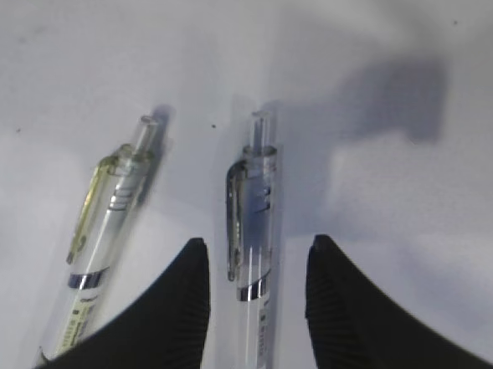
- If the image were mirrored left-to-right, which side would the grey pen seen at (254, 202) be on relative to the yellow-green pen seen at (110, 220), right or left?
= left
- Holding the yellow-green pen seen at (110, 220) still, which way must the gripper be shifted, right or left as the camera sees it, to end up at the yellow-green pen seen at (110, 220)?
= left
